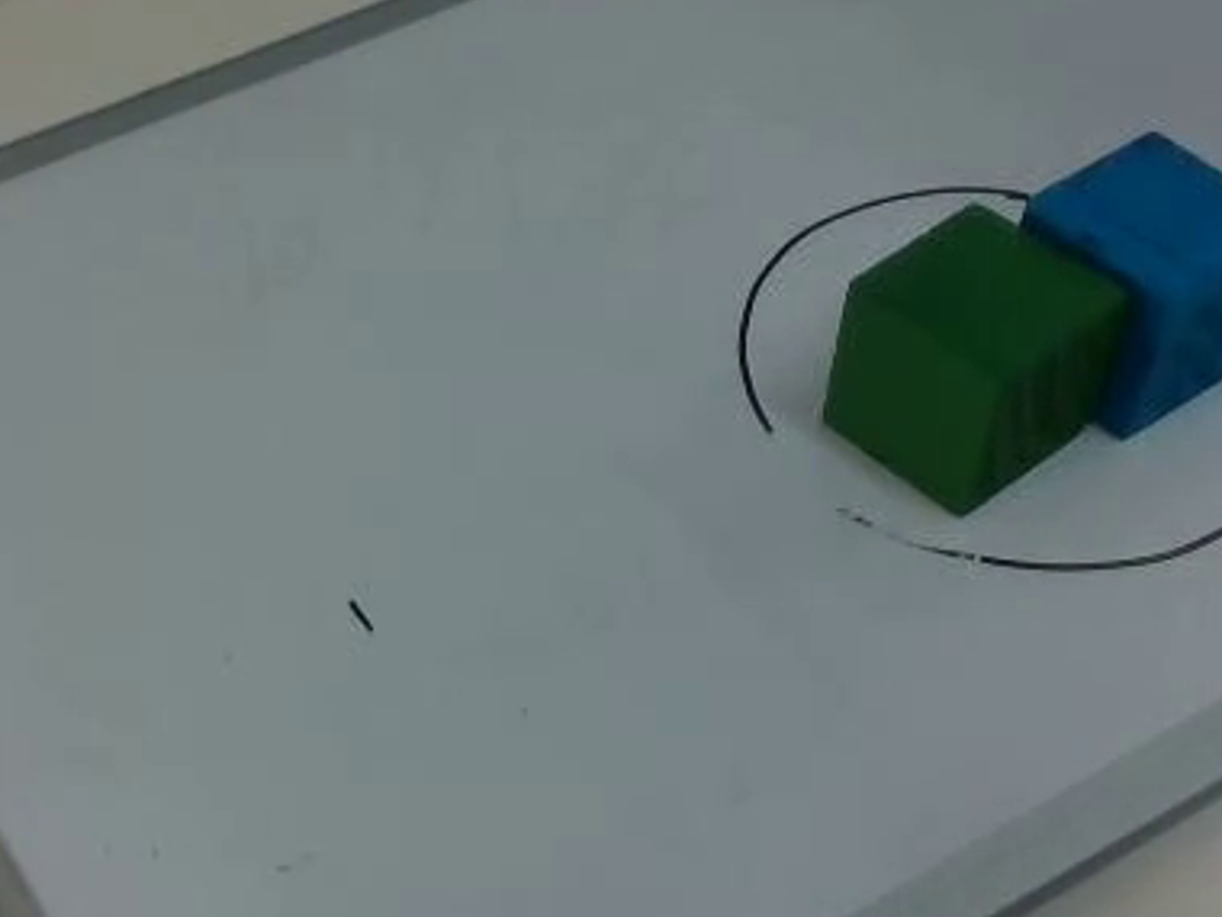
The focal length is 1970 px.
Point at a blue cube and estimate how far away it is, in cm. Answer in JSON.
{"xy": [1152, 213], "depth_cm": 50.9}
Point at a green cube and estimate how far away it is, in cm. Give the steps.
Pixel: (982, 339)
Opposite edges: (900, 479), (1033, 240)
Span in pixels = sqrt((1033 - 900)^2 + (479 - 240)^2) = 274 px
Actual span: about 6.8 cm
Depth = focal length * actual span / span in pixels = 1970 * 6.8 / 274 = 48.9 cm
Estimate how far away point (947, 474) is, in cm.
50.8
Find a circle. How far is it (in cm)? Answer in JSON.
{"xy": [1181, 471], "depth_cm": 52.2}
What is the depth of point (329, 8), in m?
0.69
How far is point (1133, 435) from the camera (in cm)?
53.0
